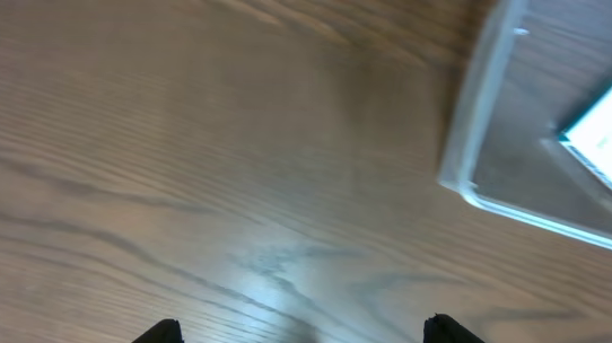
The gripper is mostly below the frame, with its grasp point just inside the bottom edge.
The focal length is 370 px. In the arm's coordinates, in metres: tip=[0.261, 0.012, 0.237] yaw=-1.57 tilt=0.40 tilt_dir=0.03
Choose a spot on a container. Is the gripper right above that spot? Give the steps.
Container: pixel (557, 46)
Spot straight below the gripper: (319, 225)
Error right in the image ≈ 0.210 m
Error up in the image ≈ 0.164 m
Image right, in the arm's axes = (cos(yaw), sin(yaw)) = (cos(-1.57), sin(-1.57)) = (0.001, -1.000)
Image up, in the arm's axes = (-sin(yaw), cos(yaw)) = (1.000, 0.001)
Move = error right · image right + error up · image up = 0.210 · (0.001, -1.000) + 0.164 · (1.000, 0.001) = (0.164, -0.210) m
Target = tip + move = (0.261, 0.012) + (0.164, -0.210) = (0.425, -0.198) m
Length of the move = √(0.164² + (-0.210)²) = 0.266 m
Lined up (within 0.02 m)? 0.266 ≥ 0.02, so no
